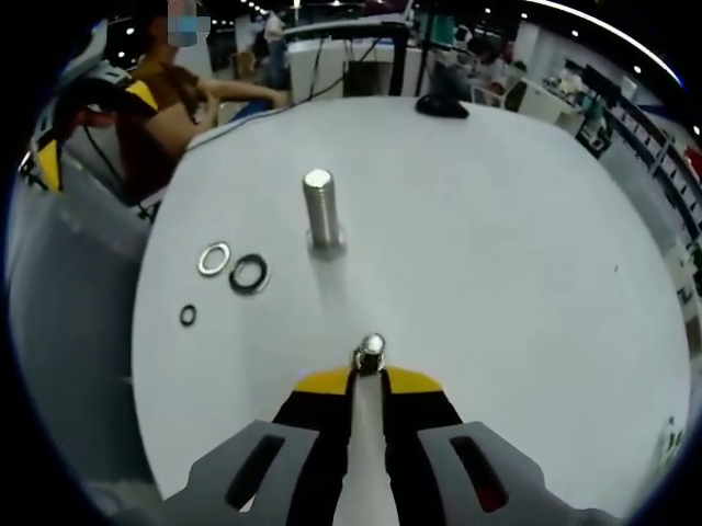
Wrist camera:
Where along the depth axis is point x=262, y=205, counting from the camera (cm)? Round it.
21 cm
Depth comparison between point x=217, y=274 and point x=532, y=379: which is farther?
point x=217, y=274
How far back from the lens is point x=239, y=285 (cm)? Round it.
16 cm
